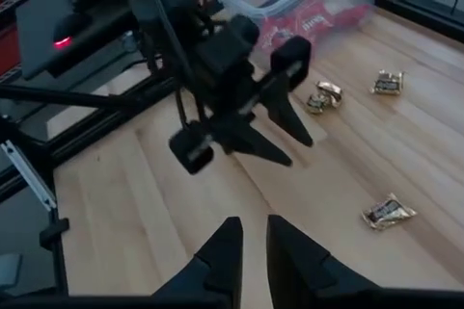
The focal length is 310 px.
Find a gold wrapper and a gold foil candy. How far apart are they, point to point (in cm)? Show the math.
Gold wrapper: pixel (391, 212), depth: about 37.0 cm
Gold foil candy: pixel (388, 83), depth: about 46.4 cm
Offset in the image plane: about 18.8 cm
Depth offset = 46.4 - 37.0 = 9.4 cm
Straight-line distance = sqrt(offset in the image plane^2 + depth offset^2) = sqrt(18.8^2 + 9.4^2) = 21.0 cm
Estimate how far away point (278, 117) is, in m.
0.338
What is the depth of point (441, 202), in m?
0.366
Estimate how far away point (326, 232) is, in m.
0.395
